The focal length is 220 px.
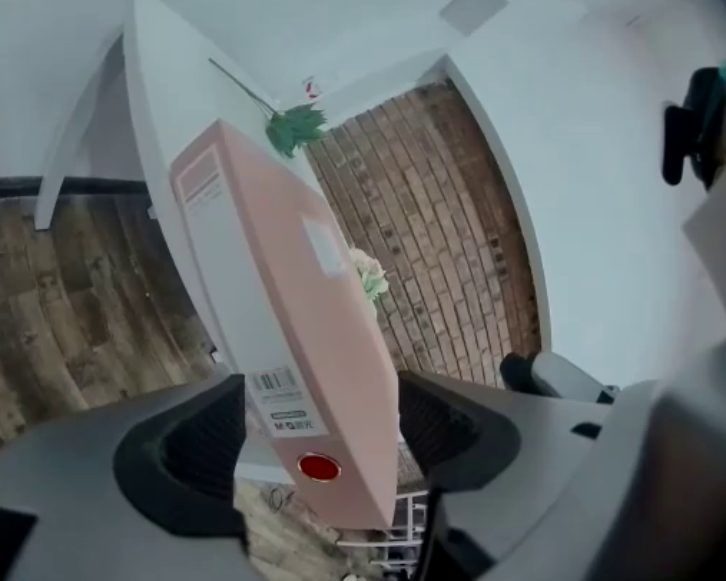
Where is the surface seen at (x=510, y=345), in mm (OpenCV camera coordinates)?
(749, 283, 1021)

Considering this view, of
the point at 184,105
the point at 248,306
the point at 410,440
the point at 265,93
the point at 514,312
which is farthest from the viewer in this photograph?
the point at 514,312

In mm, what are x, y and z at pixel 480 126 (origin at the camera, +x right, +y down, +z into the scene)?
(488, -628, 694)

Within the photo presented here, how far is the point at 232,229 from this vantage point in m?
0.103

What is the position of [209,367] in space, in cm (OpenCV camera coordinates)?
(-76.7, 41.2, 92.2)

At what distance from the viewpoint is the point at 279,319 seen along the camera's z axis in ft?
0.355

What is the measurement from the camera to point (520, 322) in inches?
38.69

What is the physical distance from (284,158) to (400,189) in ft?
1.848

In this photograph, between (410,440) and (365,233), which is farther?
(365,233)

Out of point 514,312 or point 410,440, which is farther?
point 514,312

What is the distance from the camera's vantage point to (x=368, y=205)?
0.877m

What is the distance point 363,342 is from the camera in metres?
0.229

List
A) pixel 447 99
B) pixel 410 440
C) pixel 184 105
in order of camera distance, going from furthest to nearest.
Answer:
pixel 447 99
pixel 184 105
pixel 410 440

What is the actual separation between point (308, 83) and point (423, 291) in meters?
0.897

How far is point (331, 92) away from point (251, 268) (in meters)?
0.806

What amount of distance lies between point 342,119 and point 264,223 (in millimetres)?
936

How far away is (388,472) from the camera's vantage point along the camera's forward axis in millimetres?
167

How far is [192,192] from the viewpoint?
103 mm

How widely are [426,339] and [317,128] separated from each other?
95.8 cm

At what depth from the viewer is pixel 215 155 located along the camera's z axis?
9.8 centimetres

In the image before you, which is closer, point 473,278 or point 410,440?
point 410,440

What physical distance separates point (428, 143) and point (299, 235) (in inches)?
35.52

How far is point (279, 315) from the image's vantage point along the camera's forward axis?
0.355 ft
